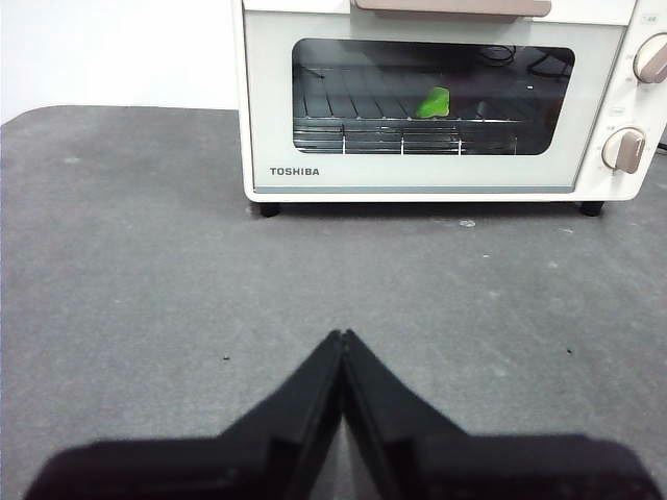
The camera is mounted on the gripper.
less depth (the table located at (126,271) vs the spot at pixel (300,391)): spot at pixel (300,391)
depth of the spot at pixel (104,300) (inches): 13
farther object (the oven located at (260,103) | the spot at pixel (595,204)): spot at pixel (595,204)
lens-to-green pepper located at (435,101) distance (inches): 15
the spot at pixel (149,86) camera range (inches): 28
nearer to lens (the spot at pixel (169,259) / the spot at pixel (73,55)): spot at pixel (169,259)
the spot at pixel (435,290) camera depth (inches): 14
